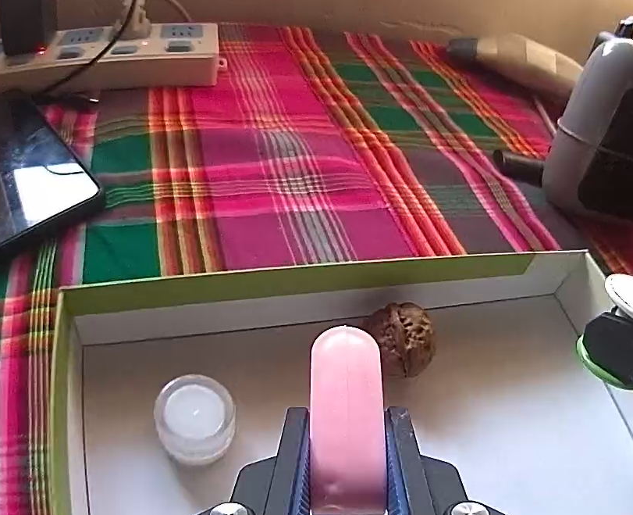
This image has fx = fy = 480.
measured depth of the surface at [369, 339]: 120 millimetres
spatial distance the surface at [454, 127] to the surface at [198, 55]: 202 millimetres
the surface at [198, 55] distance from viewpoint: 317 millimetres
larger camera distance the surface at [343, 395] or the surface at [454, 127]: the surface at [454, 127]
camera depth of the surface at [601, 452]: 178 millimetres
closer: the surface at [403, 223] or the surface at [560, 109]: the surface at [403, 223]
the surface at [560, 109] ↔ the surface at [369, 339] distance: 442 millimetres
